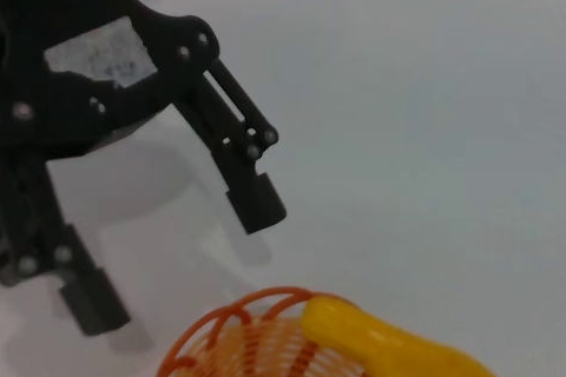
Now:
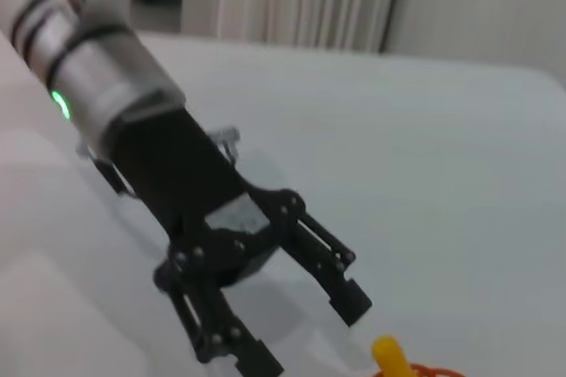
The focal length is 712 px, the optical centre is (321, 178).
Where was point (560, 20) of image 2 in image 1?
out of view
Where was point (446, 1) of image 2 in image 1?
out of view
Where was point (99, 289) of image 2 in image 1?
out of view
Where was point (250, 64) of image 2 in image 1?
out of view
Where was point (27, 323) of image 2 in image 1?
out of view
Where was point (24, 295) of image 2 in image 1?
out of view
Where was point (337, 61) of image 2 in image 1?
out of view
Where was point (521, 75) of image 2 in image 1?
out of view
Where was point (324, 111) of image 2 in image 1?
out of view
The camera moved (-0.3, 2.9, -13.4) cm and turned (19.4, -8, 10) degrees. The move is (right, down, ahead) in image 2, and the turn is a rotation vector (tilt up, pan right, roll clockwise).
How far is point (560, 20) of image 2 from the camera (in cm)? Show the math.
In image 1: out of view, so can't triangulate
Depth by eye ≈ 89.3 cm
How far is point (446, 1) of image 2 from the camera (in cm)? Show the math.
In image 1: out of view, so can't triangulate
Depth by eye ≈ 131.6 cm
